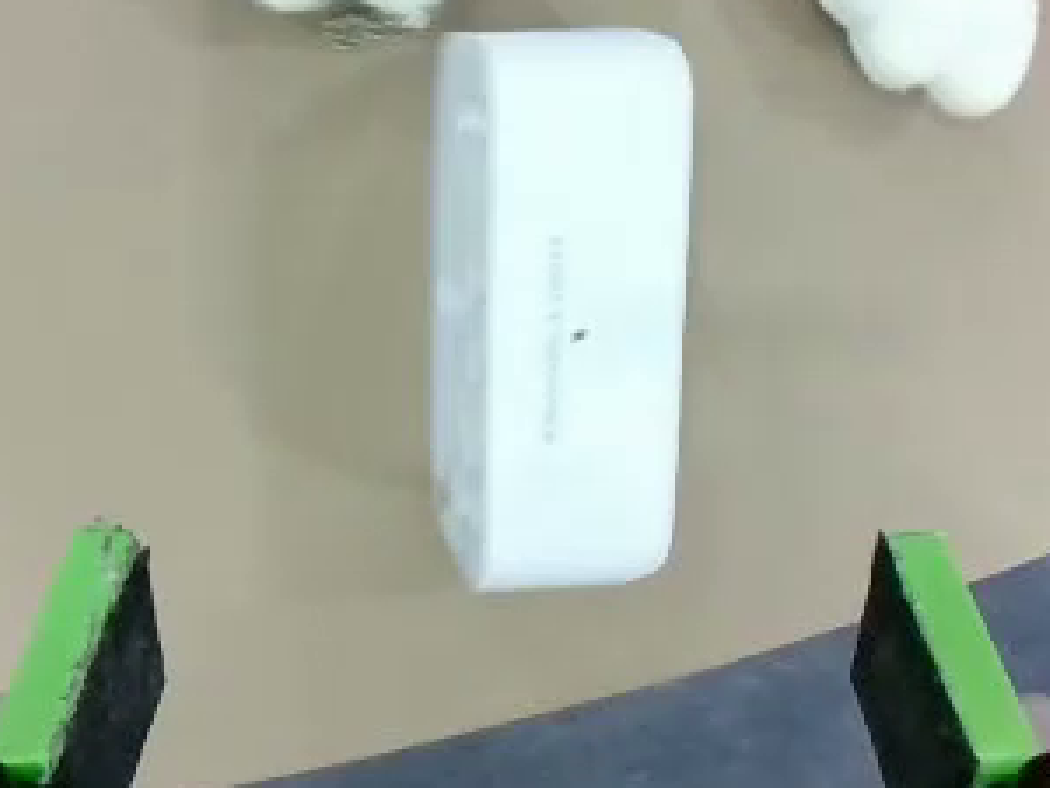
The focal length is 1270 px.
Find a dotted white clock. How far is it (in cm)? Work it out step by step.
Pixel: (561, 299)
Endpoints: (555, 587), (564, 34)
Apparent size = sqrt((564 - 555)**2 + (587 - 34)**2) = 553 px
Actual size ~ 13.0 cm
Depth = focal length * actual size / apparent size = 1270 * 13.0 / 553 = 29.9 cm
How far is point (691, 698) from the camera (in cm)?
143.0
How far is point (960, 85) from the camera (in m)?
0.341
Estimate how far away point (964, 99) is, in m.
0.343
